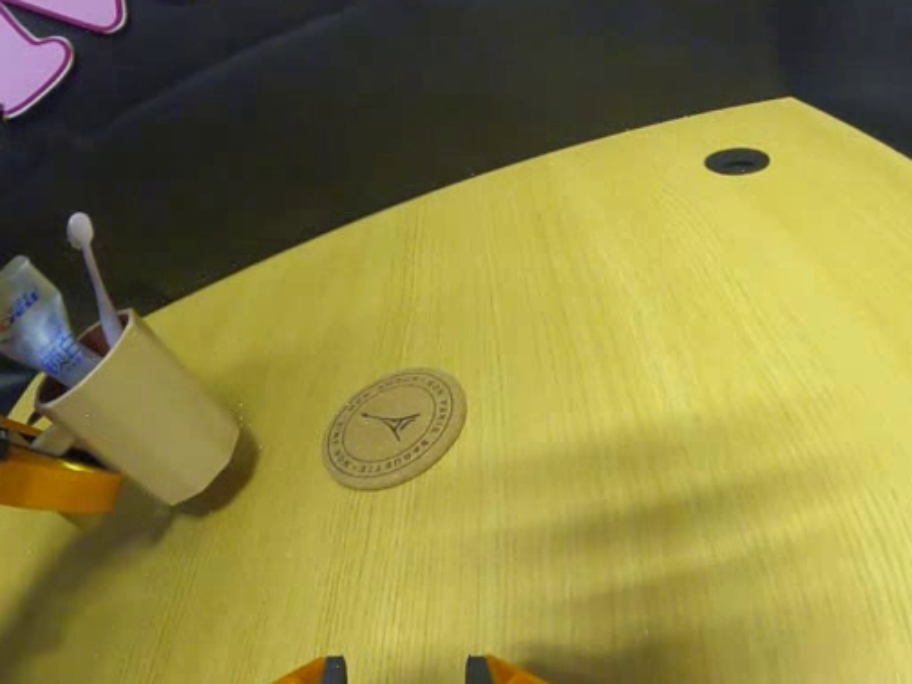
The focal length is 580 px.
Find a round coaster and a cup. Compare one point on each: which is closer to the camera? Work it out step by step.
Round coaster: pixel (393, 431), depth: about 33.4 cm
Cup: pixel (143, 413), depth: about 27.7 cm
Depths: 27.7 < 33.4
Answer: cup
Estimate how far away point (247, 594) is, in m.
0.296
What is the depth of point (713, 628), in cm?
17.3
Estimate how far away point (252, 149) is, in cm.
50.1
